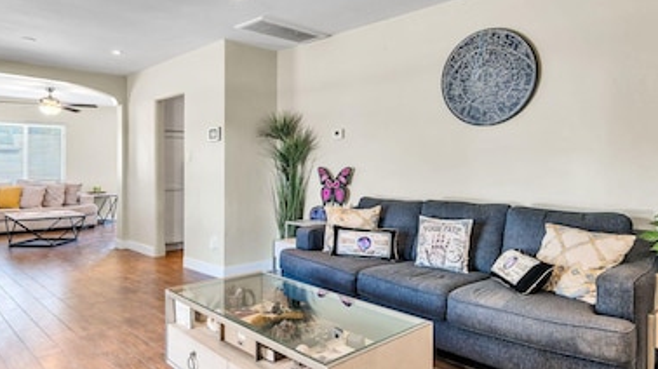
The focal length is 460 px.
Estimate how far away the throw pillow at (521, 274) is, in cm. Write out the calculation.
Opposite edges: (495, 260), (547, 284)
Actual size ≈ 33.6 cm
Size in pixels = √((547 - 495)² + (284 - 260)²) = 57 px
Distance from the camera = focal length × actual size / size in pixels = 460 × 33.6 / 57 = 271.2 cm
